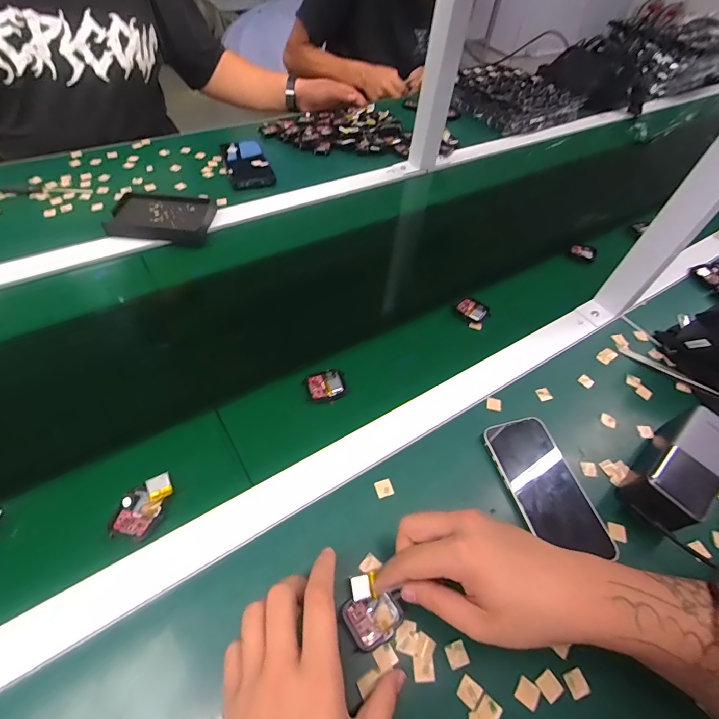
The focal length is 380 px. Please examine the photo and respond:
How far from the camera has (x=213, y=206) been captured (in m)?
0.616

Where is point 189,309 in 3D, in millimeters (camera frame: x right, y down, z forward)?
(-459, -136, 1039)

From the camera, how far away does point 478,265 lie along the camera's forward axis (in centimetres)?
78.7

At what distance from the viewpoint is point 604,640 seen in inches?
9.48

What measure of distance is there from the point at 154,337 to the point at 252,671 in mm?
931

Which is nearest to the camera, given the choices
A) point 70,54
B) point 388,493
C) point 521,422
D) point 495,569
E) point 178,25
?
point 495,569

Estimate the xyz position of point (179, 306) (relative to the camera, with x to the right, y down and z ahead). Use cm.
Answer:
(-48.6, -14.4, 103.3)

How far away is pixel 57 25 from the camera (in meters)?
0.652

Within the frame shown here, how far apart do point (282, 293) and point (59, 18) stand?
64.9 cm

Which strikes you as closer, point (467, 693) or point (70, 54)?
point (467, 693)

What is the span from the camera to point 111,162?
0.690 metres

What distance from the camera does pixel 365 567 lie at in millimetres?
326

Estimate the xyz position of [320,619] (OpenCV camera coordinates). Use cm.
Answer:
(-2.5, 16.9, 25.0)

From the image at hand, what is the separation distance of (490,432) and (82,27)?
0.942 meters

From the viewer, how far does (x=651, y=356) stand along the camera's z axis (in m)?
0.504

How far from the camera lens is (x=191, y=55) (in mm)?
847

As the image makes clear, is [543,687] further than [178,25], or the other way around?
[178,25]

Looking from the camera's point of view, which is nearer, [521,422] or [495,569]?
[495,569]

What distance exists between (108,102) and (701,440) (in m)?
1.084

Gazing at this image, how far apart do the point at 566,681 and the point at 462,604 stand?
0.129 meters

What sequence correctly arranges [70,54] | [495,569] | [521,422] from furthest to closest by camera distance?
[70,54] → [521,422] → [495,569]

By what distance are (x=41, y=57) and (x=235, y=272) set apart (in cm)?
52.1

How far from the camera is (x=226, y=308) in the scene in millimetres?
1063
